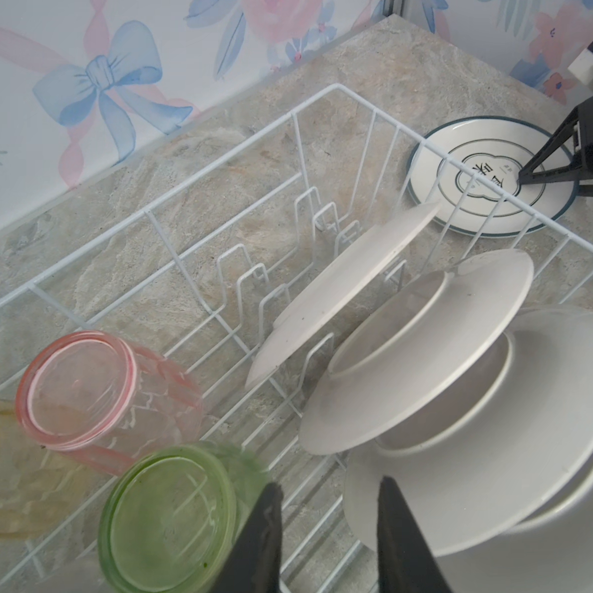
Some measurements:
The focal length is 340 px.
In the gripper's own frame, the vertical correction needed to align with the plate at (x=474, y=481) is 3.9 cm down.
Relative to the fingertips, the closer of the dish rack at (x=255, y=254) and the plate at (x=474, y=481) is the plate.
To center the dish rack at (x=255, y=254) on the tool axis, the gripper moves 6.8 cm to the left and 2.8 cm down.
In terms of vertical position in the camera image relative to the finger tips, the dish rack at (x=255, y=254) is further up.
